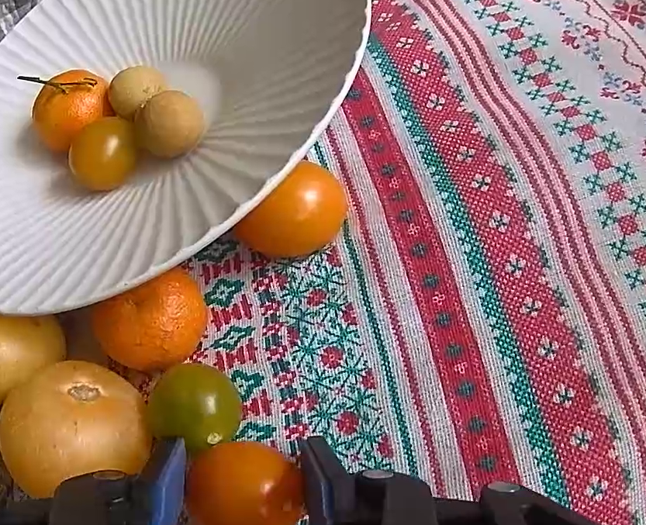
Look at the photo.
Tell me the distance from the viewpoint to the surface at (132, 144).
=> It's about 0.216 m away.
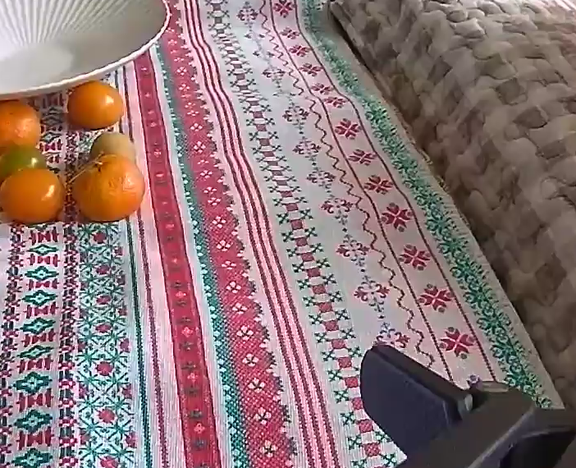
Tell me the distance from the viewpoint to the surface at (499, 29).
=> It's about 0.403 m away.
